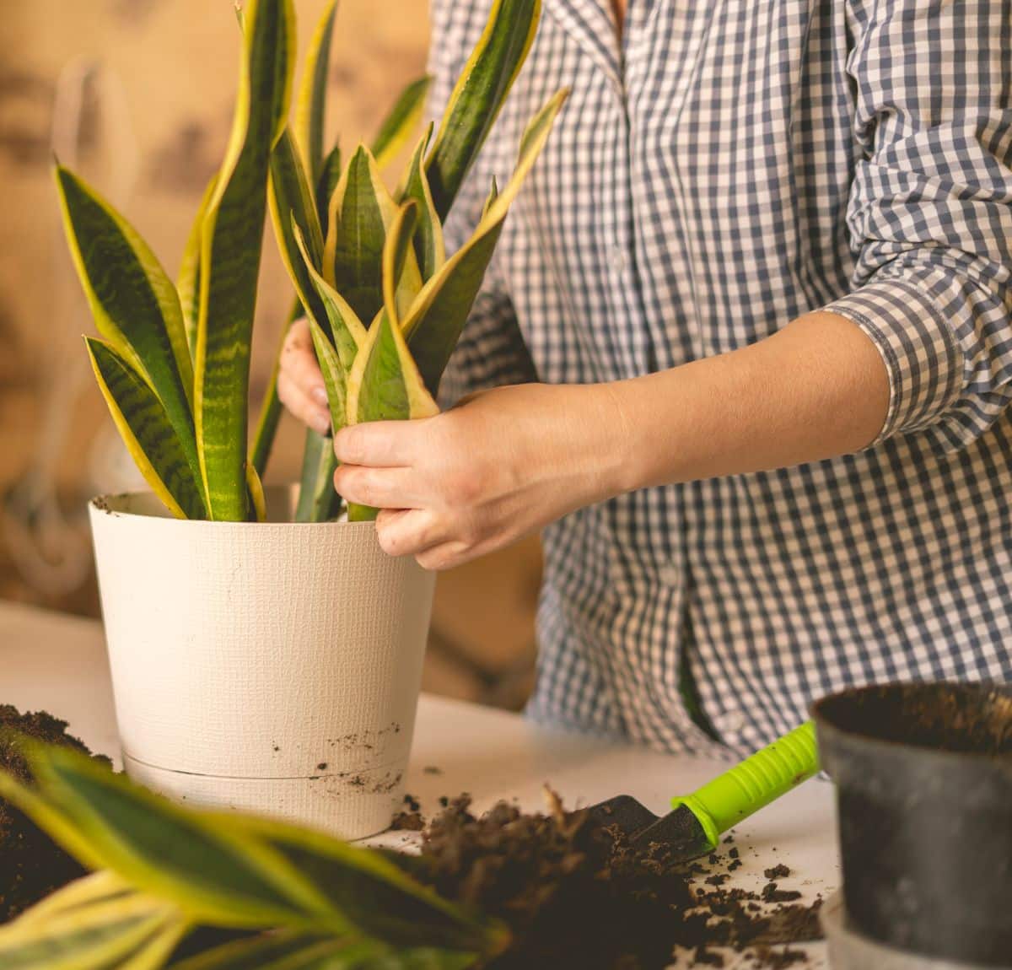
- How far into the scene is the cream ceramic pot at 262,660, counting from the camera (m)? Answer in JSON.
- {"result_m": 0.868}
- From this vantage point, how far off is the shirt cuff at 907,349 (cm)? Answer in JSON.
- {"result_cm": 91.0}
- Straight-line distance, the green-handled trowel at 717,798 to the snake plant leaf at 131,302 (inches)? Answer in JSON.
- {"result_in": 15.5}
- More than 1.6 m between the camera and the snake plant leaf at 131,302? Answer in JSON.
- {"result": false}
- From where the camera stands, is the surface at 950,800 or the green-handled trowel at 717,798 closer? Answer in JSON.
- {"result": "surface at 950,800"}
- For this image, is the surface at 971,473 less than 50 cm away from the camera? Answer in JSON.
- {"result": false}
